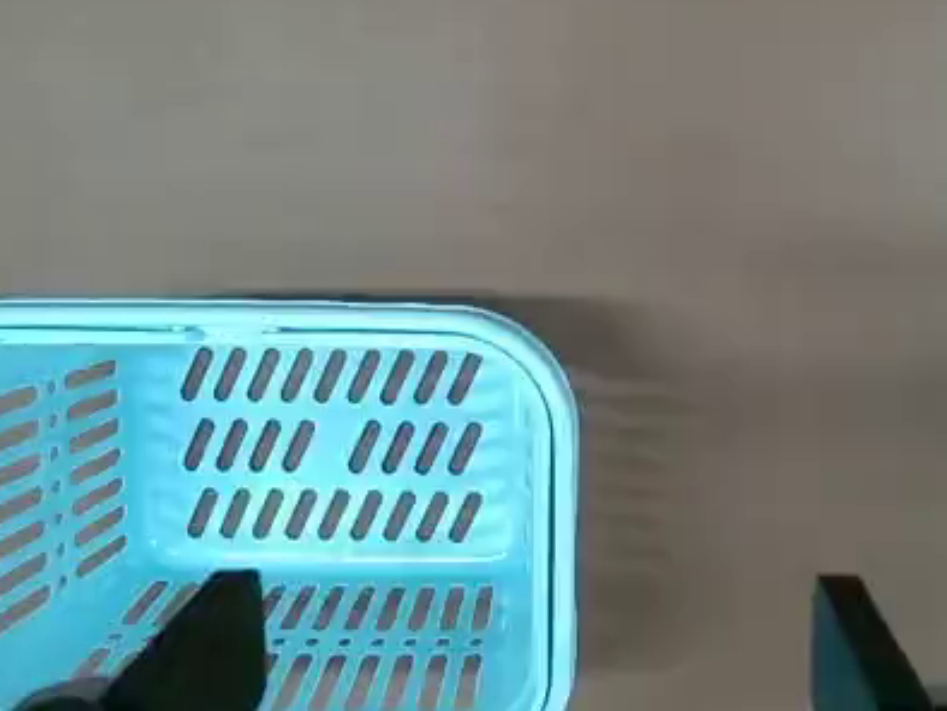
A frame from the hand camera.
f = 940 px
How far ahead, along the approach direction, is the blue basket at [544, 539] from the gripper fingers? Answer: 10.6 inches
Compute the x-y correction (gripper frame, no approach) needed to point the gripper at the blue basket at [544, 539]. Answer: 0.8 inches to the left, 4.0 inches down
